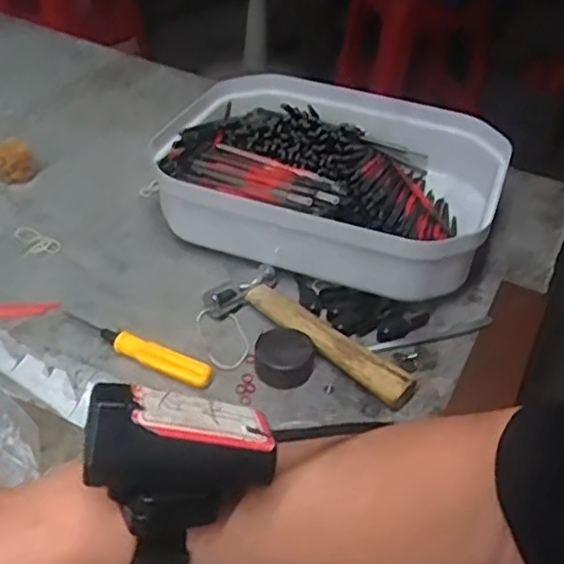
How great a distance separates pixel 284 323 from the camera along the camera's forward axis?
48.2 cm

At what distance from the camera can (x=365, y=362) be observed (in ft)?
1.47

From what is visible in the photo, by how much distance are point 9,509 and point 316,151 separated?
1.245 ft

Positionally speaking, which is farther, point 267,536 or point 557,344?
point 557,344

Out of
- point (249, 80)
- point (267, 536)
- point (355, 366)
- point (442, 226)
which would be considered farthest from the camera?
point (249, 80)

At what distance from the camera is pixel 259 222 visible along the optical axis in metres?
0.50

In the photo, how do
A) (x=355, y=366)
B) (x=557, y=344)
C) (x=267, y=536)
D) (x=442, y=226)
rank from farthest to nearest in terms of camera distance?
(x=557, y=344) > (x=442, y=226) > (x=355, y=366) > (x=267, y=536)

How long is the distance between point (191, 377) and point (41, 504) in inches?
6.97

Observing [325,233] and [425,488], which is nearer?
[425,488]

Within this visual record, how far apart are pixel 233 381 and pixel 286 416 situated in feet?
0.15

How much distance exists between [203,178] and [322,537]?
0.33m

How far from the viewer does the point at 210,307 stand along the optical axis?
1.611 feet

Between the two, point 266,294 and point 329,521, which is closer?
point 329,521

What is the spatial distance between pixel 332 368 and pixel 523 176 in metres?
0.32

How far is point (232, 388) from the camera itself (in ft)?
1.45

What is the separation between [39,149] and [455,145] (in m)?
0.39

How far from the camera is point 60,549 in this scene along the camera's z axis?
0.27m

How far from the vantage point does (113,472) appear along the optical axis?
246mm

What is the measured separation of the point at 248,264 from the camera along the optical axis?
0.53 meters

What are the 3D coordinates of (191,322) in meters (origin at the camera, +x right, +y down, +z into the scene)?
(-0.064, 0.029, 0.487)

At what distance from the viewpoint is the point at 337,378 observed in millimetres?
459

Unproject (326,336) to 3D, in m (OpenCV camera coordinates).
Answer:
(0.030, 0.037, 0.465)

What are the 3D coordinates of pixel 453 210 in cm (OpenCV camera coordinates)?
(16.5, -6.9, 65.1)
